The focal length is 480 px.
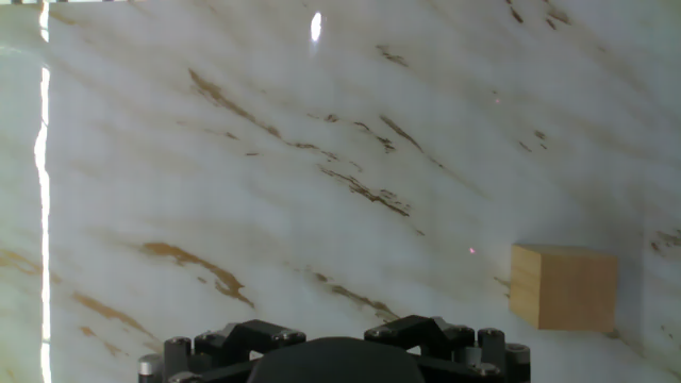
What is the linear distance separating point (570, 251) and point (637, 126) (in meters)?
0.137

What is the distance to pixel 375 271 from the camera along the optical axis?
1.402ft

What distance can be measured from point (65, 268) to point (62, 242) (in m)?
0.024

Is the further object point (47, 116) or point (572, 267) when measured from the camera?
point (47, 116)

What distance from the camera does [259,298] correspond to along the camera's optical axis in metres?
0.426

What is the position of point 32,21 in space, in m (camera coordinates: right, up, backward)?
(-0.273, 0.145, -0.422)

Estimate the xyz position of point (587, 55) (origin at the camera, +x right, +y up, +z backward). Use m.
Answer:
(0.217, 0.117, -0.430)

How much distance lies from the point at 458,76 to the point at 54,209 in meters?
0.374

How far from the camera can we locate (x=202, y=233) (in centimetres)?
42.5

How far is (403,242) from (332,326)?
98 mm

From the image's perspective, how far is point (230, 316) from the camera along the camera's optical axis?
42.6 centimetres

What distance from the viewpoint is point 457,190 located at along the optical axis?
1.405ft

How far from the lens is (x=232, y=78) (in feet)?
1.395

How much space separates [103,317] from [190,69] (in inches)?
9.10

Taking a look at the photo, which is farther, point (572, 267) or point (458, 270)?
point (458, 270)

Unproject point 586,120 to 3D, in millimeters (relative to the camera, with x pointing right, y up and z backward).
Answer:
(216, 59, -430)

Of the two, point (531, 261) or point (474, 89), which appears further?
point (474, 89)

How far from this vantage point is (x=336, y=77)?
1.399 feet

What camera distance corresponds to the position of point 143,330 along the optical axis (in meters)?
0.425

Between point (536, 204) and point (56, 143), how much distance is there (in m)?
0.427

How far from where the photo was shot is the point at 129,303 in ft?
1.393
